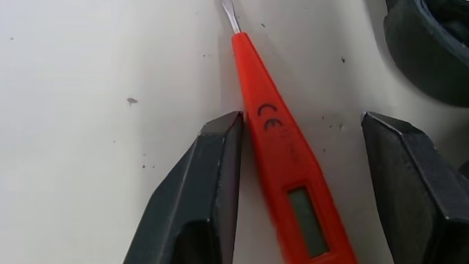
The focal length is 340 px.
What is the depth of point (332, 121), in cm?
10.3
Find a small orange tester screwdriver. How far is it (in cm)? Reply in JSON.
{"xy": [290, 174], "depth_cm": 8.6}
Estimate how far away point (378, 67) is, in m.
0.108
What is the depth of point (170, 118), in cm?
10.1
